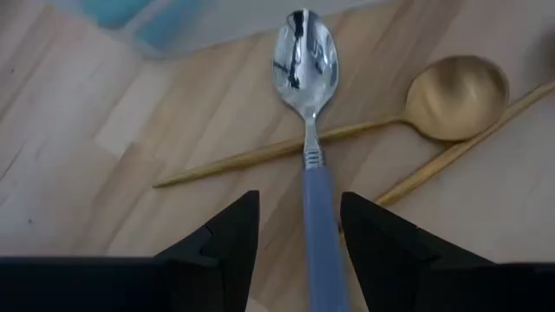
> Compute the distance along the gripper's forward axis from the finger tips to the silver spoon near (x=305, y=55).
56 mm
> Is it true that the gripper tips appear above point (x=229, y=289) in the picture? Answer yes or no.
yes
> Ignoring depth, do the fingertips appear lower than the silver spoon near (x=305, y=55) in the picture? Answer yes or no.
yes
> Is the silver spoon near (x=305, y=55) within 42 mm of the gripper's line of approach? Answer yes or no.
no
